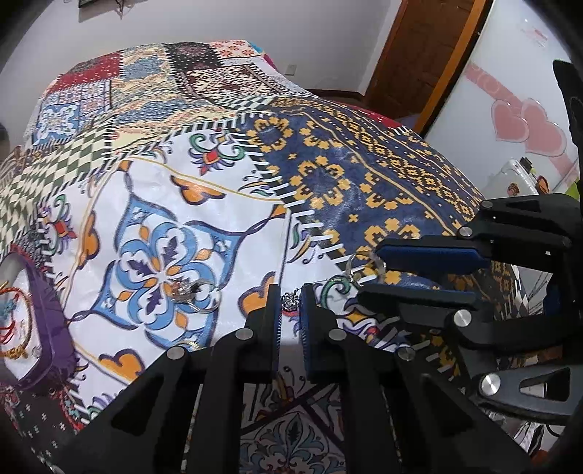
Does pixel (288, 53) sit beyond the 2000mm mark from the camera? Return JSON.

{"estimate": false}

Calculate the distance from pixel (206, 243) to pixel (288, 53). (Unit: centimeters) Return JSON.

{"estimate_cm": 173.7}

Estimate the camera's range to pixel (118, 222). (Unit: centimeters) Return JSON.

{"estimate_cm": 11.8}

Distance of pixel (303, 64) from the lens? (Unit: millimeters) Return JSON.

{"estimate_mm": 1393}

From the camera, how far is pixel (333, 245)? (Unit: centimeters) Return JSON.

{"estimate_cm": 13.2}

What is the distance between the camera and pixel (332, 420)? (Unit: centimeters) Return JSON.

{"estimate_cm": 8.2}

